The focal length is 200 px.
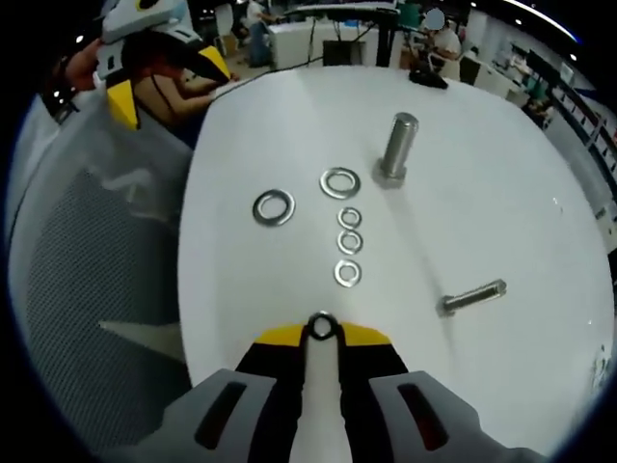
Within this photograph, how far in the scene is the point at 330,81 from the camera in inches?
11.74

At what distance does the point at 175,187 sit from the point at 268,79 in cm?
29.5

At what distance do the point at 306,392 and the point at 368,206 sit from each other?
0.148 metres

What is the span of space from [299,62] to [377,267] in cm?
224.4

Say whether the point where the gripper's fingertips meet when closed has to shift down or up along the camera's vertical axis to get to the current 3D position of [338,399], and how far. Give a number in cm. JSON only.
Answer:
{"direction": "down", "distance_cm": 4.4}

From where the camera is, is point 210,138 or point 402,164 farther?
point 210,138

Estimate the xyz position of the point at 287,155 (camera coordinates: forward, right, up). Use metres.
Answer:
(0.197, -0.028, 0.082)

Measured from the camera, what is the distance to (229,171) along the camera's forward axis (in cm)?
19.2

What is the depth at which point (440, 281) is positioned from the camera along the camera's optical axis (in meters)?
0.133

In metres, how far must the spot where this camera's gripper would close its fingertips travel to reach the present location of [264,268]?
0.058

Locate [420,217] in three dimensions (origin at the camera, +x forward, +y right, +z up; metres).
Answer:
(0.159, 0.091, 0.016)

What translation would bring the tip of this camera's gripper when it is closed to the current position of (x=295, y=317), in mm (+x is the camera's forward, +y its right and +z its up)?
(2, -17, 8)

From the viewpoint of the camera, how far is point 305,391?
0.104m

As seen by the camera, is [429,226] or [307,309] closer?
[307,309]

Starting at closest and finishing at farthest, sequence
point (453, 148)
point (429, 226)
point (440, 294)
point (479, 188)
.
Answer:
point (440, 294) < point (429, 226) < point (479, 188) < point (453, 148)

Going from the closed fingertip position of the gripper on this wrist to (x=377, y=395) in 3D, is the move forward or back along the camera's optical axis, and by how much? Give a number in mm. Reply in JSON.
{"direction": "back", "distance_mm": 77}

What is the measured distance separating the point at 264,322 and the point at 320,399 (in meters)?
0.065

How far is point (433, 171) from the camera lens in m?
0.184

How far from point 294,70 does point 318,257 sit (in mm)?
422

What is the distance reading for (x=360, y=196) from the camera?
0.170 m

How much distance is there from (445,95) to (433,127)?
205 mm

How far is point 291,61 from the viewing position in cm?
151.7

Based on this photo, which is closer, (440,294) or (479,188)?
(440,294)

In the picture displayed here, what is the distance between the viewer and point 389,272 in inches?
5.46

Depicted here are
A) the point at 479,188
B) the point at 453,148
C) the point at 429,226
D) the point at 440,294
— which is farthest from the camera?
the point at 453,148

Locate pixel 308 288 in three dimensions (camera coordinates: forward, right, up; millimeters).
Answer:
(136, -5, -36)

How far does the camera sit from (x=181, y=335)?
0.120 meters
